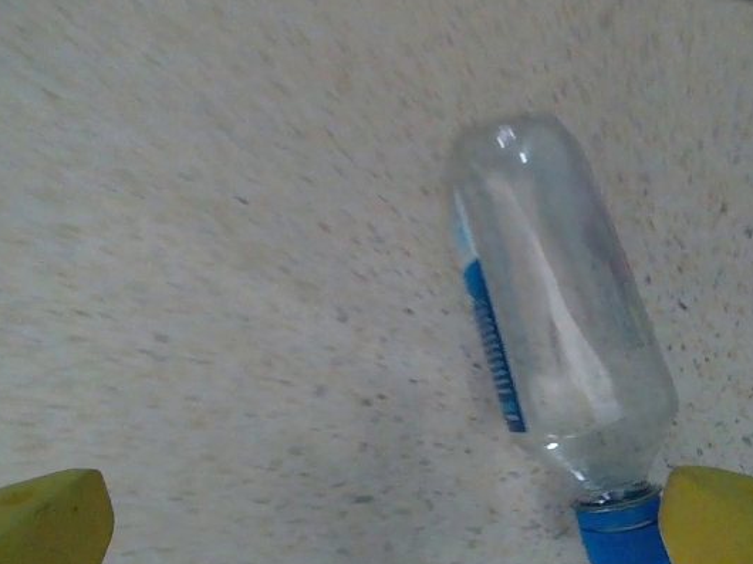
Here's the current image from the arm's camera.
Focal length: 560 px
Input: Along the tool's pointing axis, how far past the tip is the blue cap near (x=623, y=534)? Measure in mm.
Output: About 60 millimeters along the axis.
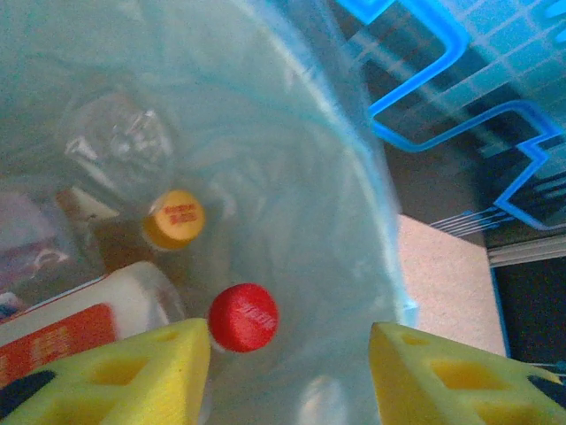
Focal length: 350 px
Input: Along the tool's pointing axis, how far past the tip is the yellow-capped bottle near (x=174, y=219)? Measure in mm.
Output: About 94 millimeters along the axis.
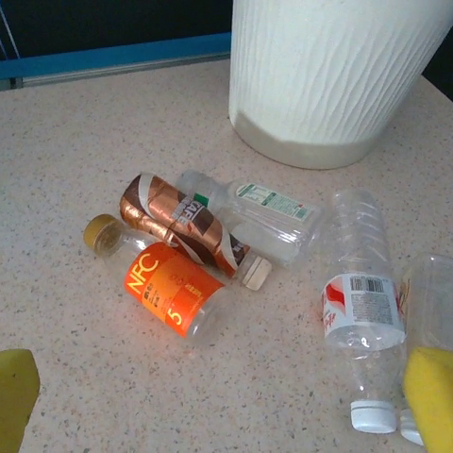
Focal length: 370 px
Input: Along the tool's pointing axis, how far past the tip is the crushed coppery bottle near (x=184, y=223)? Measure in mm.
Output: About 255 millimeters along the axis.
